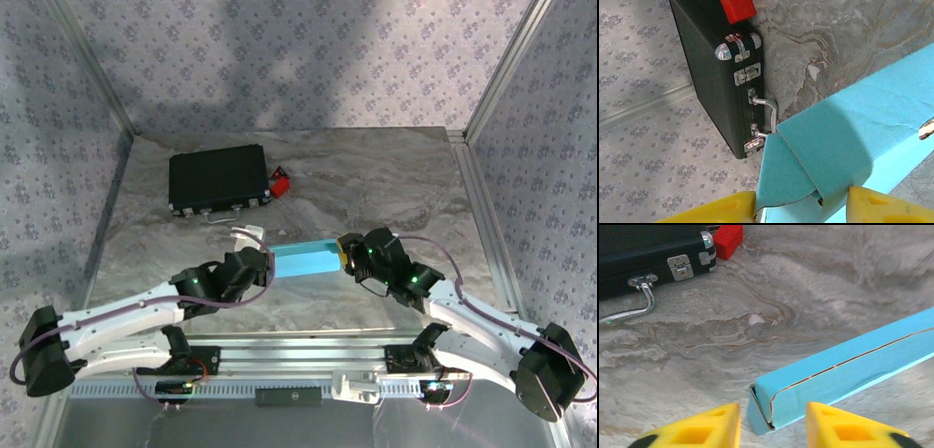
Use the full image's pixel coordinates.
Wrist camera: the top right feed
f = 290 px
The Euclidean distance from the gripper fingertips to the box at (909, 102) is 0.06m.
